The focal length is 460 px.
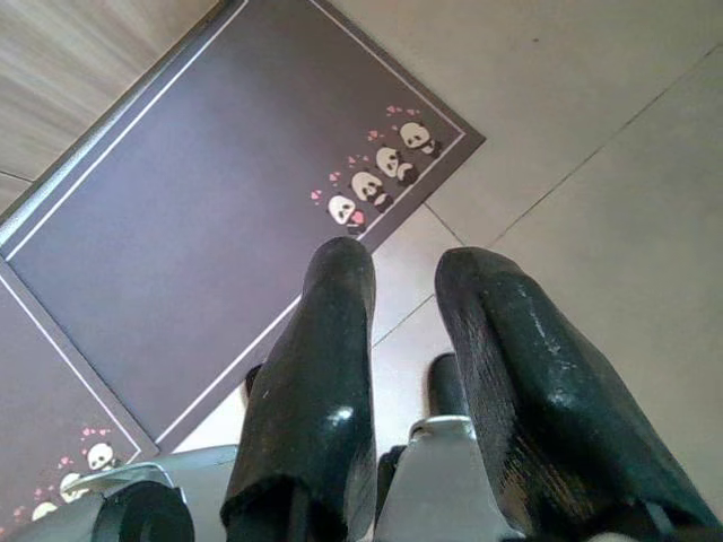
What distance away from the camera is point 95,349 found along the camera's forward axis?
0.707 metres

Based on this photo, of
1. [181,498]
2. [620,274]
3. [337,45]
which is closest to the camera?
[181,498]

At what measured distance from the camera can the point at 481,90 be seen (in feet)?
2.157

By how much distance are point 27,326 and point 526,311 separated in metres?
0.869

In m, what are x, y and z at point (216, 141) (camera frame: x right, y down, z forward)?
(-0.225, -0.193, 0.705)

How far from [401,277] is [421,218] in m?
0.090

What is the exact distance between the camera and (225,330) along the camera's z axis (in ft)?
2.243

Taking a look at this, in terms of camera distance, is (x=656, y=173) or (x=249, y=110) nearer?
(x=656, y=173)

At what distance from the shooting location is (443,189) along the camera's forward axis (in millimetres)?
656

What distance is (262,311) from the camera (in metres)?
0.679

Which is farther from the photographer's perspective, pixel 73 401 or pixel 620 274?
pixel 73 401

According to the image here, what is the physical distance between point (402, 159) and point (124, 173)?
441mm

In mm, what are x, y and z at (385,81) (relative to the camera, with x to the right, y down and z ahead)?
(36, -273, 676)

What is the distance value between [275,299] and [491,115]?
1.355 feet

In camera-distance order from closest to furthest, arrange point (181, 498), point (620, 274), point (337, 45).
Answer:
point (181, 498) < point (620, 274) < point (337, 45)

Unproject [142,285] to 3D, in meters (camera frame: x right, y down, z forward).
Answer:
(-0.340, 0.030, 0.707)

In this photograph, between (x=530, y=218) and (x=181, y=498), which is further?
(x=530, y=218)

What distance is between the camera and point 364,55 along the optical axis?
0.683 metres

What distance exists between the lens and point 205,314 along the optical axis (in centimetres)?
69.0

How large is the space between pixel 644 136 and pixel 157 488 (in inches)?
27.54

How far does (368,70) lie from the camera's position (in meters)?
0.681

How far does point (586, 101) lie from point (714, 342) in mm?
364

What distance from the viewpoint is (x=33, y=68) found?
565 millimetres
